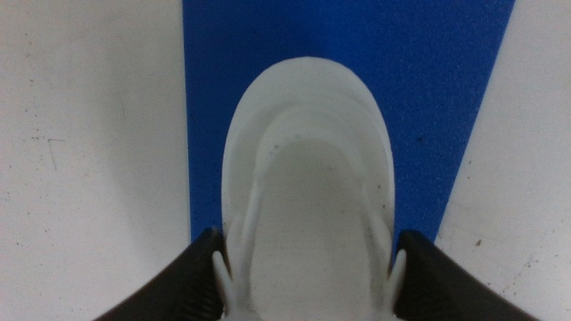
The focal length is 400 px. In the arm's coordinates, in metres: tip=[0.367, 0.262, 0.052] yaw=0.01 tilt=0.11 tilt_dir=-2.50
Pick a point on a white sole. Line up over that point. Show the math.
White sole: at (307, 186)
Where the gripper would land: (304, 271)
Offset right in the picture ≈ 0.000 m
Offset up in the picture ≈ 0.029 m
Picture right, in the arm's axes = (cos(yaw), sin(yaw)) = (cos(0.01), sin(0.01)) = (1.000, 0.010)
Picture up, in the arm's axes = (-sin(yaw), cos(yaw)) = (-0.010, 1.000)
Move = offset right × picture right + offset up × picture up = 0.000 × (1.000, 0.010) + 0.029 × (-0.010, 1.000) = (0.000, 0.029) m
Target = tip + move = (0.367, 0.262) + (0.000, 0.029) = (0.367, 0.291) m
Distance to move = √(0.000² + 0.029²) = 0.029 m
Lined up before moving (within 0.02 m)? 0.029 ≥ 0.02, so no
